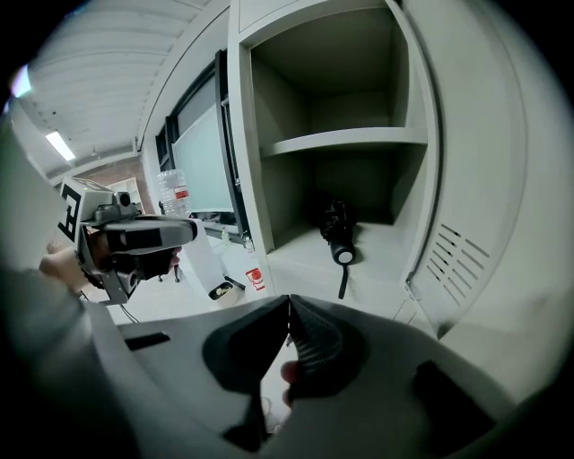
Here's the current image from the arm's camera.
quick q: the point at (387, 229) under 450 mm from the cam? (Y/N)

Y

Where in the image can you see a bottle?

(175, 193)

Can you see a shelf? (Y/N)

Y

